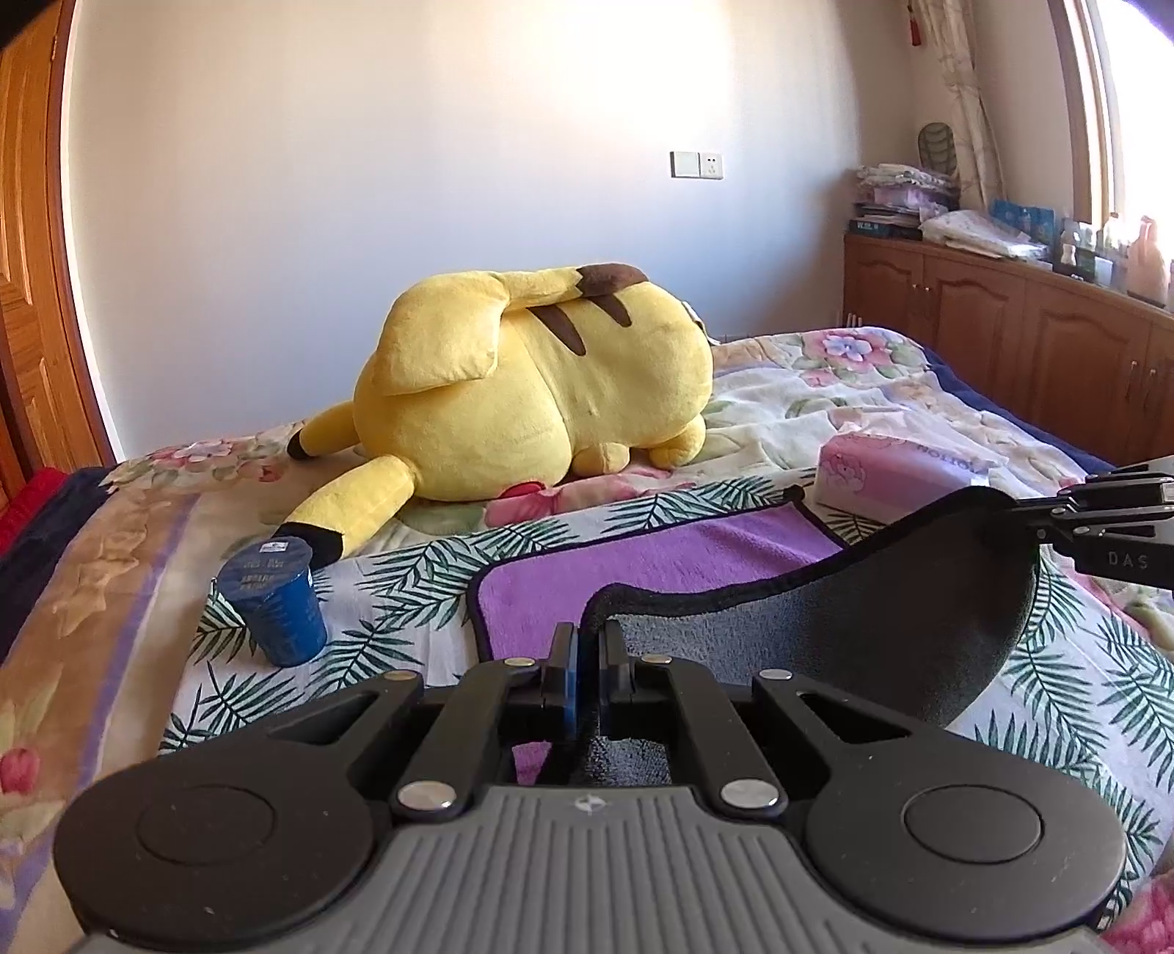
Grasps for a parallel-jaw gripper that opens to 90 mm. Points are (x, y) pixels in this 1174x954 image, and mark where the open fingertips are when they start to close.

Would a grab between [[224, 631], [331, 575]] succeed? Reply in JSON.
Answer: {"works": true}

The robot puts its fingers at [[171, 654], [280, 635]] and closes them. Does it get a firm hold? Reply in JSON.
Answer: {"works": false, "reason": "finger_hits_object"}

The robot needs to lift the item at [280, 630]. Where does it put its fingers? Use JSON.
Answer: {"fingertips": [[220, 630], [336, 577]]}

